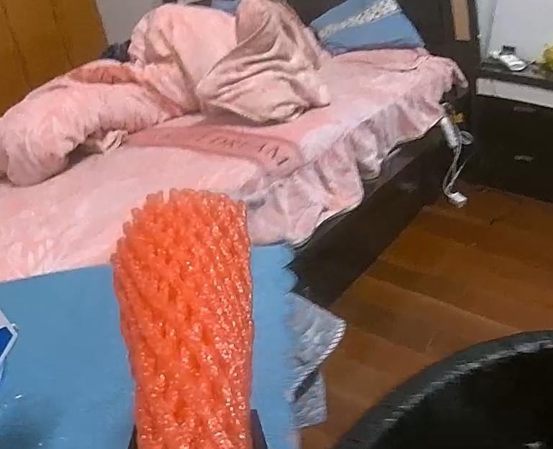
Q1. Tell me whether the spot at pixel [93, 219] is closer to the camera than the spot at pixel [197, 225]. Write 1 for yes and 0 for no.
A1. 0

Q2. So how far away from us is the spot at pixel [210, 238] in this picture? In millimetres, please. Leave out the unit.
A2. 143

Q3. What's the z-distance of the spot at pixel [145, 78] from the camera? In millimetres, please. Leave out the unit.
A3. 1223

